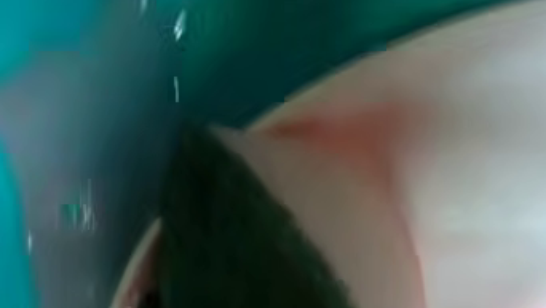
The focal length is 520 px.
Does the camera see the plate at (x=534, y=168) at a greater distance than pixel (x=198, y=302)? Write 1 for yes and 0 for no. 1
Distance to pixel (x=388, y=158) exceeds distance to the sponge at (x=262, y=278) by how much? 2.1 cm
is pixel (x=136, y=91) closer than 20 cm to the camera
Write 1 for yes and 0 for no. 1
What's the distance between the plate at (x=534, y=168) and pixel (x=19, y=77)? 9.7 cm
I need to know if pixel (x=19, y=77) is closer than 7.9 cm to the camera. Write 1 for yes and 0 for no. 0
